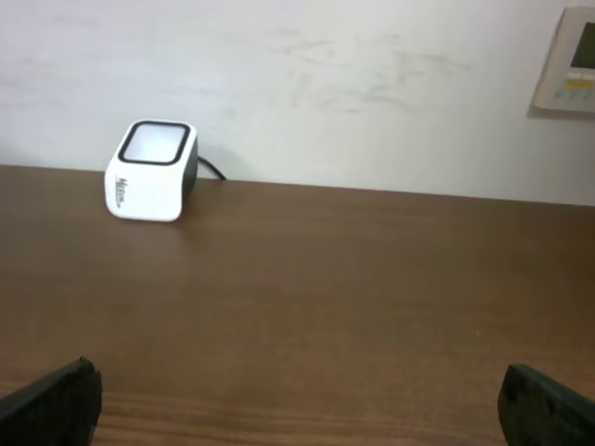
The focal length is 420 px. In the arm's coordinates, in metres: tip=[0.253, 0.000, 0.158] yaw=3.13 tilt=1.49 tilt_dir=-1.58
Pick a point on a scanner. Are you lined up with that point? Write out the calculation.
Scanner: pixel (152, 170)
Going straight down, the gripper lands: below the image
Error right in the image ~ -0.164 m
Error up in the image ~ 0.383 m
Image right, in the arm's axes = (cos(yaw), sin(yaw)) = (cos(3.13), sin(3.13)) = (-1.000, 0.012)
Image up, in the arm's axes = (-sin(yaw), cos(yaw)) = (-0.012, -1.000)
Move = error right * image right + error up * image up = -0.164 * (-1.000, 0.012) + 0.383 * (-0.012, -1.000) = (0.159, -0.385) m
Goal = tip + move = (0.253, 0.000) + (0.159, -0.385) = (0.412, -0.385) m
Distance to move = sqrt(0.159**2 + (-0.385)**2) = 0.417 m
Lined up (within 0.02 m)? 0.417 >= 0.02, so no
